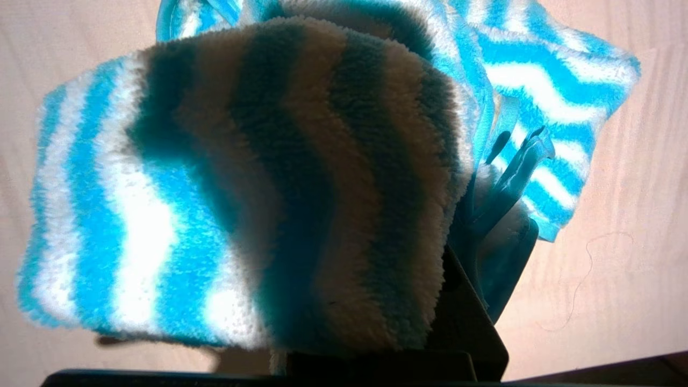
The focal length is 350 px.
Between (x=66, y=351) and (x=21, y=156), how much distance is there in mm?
114

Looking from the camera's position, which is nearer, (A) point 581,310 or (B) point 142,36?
(B) point 142,36

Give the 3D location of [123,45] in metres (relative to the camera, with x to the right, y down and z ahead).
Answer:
(-0.102, -0.070, 0.159)

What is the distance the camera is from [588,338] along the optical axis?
24.6 centimetres

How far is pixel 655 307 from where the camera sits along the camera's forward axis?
0.804ft

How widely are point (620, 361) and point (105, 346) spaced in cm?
34.8

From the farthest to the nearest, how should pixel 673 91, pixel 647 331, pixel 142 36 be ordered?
pixel 647 331
pixel 673 91
pixel 142 36

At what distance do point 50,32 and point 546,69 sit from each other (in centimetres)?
21.7

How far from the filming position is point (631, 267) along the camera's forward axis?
231 millimetres

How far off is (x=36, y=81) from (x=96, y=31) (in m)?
0.037

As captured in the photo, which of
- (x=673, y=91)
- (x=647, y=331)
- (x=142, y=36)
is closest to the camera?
(x=142, y=36)

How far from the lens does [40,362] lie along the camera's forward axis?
0.200 metres

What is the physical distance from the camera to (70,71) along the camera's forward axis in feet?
0.523

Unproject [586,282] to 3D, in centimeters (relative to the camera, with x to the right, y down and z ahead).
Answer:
(16.0, 5.6, 23.1)

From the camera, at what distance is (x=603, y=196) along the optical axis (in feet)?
0.692

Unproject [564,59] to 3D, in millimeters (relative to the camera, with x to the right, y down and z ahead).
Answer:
(91, -58, 145)

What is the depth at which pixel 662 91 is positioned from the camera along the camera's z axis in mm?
195

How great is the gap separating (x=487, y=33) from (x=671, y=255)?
0.690ft

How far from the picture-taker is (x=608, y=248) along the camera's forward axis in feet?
0.734

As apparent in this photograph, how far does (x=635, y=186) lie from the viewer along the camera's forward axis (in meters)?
0.212

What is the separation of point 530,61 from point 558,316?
179 mm

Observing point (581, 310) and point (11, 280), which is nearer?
point (11, 280)

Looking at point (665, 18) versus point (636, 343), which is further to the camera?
point (636, 343)
